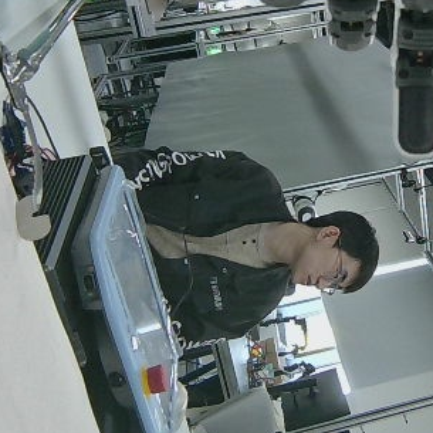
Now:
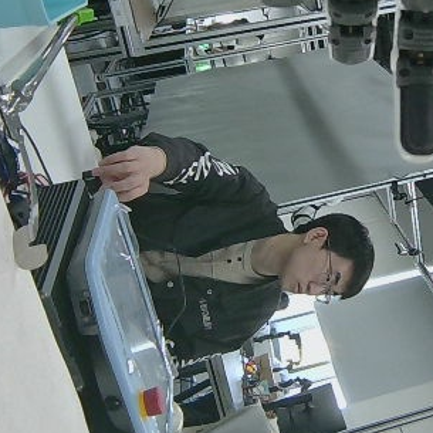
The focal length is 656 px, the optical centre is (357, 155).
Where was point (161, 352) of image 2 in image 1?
[166, 331]
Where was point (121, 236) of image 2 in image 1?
[127, 213]
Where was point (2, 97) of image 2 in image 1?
[7, 65]
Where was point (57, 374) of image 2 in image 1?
[59, 347]
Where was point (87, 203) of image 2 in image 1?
[94, 179]
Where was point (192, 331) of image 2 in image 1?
[202, 312]
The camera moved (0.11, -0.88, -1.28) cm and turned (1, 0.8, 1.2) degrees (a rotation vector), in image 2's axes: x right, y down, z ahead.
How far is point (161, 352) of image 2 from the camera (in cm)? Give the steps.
Same point in image 1: (166, 331)
Lens distortion: small
Without the rotation = (166, 331) rotated by (-1, -0.8, -1.2) degrees = (159, 348)
Disparity in y = 348 - 352 = -4 px, too small to triangulate
Depth by eye ~ 87.5 cm
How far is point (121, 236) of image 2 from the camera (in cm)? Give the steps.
Same point in image 1: (127, 213)
Lens distortion: small
Without the rotation = (127, 213) rotated by (-1, -0.8, -1.2) degrees = (118, 230)
Disparity in y = 230 - 236 = -6 px, too small to triangulate
Depth by eye ~ 79.4 cm
